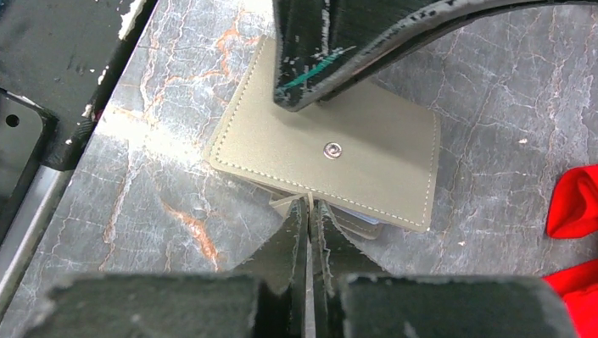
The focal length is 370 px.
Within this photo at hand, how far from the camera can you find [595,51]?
0.709 feet

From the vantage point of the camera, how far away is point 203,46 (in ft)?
0.655

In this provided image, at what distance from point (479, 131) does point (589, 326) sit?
0.138m

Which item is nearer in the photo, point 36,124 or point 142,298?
point 142,298

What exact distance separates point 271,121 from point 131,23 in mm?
98

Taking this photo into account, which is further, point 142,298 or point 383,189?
point 383,189

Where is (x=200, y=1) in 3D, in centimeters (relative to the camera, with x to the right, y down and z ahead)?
(-5.3, -9.0, 19.8)

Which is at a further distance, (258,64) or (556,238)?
(556,238)

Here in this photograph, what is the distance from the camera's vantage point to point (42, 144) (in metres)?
0.196

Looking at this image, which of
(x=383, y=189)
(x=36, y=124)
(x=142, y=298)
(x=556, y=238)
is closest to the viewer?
(x=142, y=298)

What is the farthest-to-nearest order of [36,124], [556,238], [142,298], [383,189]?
[556,238] > [36,124] > [383,189] > [142,298]

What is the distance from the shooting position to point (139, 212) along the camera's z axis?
8.00 inches

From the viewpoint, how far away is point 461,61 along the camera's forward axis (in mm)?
210

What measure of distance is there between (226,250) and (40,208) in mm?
100

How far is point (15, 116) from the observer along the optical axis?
19.0cm

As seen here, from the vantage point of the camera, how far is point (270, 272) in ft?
0.250

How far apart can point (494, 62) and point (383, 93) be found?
81 mm

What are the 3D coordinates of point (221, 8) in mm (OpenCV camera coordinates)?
(-42, -87, 199)

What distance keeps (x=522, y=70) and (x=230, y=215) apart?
19.3 centimetres

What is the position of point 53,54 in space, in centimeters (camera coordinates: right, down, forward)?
(-12.7, -6.0, 19.4)

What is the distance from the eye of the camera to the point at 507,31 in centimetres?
21.1

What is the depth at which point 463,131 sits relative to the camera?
8.40 inches

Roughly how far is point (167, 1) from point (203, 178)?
9.7 cm
